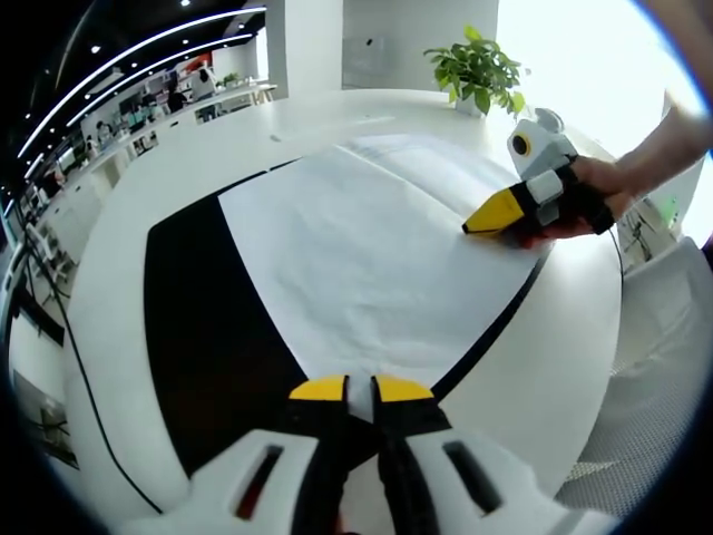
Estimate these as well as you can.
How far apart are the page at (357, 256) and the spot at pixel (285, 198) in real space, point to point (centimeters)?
Roughly 11.3 cm.
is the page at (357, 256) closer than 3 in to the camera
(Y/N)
N
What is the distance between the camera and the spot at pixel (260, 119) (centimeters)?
Its depth is about 51.6 cm.
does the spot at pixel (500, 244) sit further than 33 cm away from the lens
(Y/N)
N
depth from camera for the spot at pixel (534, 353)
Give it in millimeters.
About 128 mm.
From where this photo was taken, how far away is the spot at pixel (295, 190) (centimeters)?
24.2 cm or so.
